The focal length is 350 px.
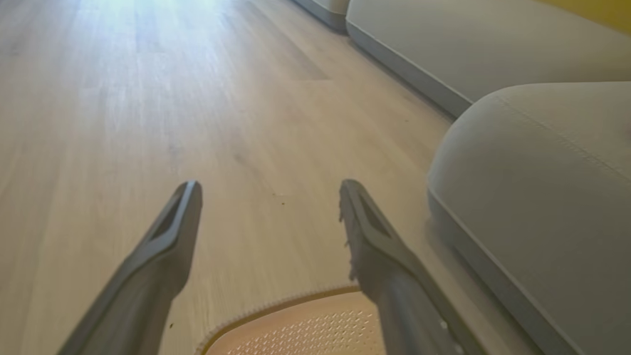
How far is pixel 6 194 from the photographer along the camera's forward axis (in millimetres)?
695

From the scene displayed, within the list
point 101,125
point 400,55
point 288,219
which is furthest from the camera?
point 400,55

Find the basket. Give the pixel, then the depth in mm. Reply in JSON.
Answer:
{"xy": [283, 344], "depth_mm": 499}

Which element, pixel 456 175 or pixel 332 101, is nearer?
pixel 456 175

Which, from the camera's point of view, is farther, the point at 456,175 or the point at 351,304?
the point at 456,175

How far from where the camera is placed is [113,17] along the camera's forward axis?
1.616 meters

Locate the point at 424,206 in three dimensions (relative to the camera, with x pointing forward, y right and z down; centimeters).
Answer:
(90.1, 26.6, 7.0)

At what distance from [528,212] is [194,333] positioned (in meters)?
0.554

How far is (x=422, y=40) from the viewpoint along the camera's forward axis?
4.290 feet

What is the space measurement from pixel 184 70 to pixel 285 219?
0.837 metres

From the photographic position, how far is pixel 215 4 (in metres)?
2.052

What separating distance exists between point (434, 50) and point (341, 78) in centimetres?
37.0

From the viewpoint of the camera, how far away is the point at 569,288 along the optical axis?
52.4cm

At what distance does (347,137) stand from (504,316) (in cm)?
60.8

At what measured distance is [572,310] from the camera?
524mm

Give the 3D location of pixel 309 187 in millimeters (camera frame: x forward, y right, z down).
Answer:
(884, -18, 25)

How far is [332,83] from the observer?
4.562 feet

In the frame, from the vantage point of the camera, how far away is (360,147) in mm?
1063
